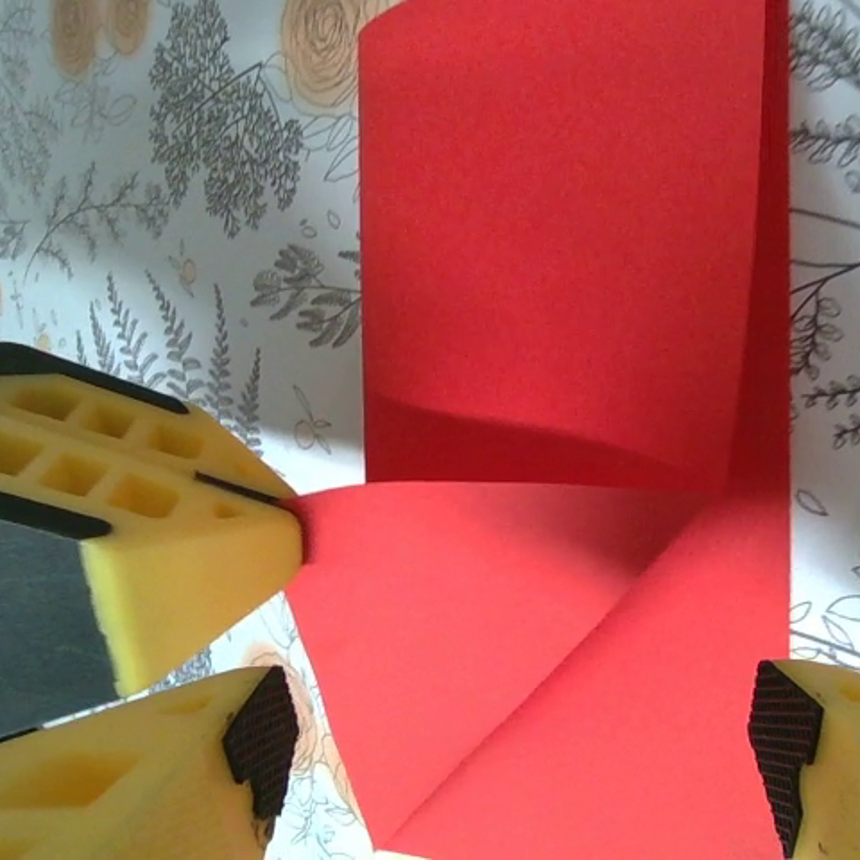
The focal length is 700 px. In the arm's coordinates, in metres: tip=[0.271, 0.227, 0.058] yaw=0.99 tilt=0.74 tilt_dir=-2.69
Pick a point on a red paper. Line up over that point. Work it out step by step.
Red paper: at (536, 676)
Going straight down, the gripper lands at: (670, 606)
Error right in the image ≈ -0.027 m
Error up in the image ≈ -0.019 m
Image right, in the arm's axes = (cos(yaw), sin(yaw)) = (cos(0.99), sin(0.99)) = (0.549, 0.836)
Image up, in the arm's axes = (-sin(yaw), cos(yaw)) = (-0.836, 0.549)
Move = error right · image right + error up · image up = -0.027 · (0.549, 0.836) + (-0.019) · (-0.836, 0.549) = (0.001, -0.033) m
Target = tip + move = (0.271, 0.227) + (0.001, -0.033) = (0.272, 0.194) m
Length of the move = √(0.001² + (-0.033)²) = 0.033 m
Lined up before the move (within 0.02 m)? 0.033 ≥ 0.02, so no
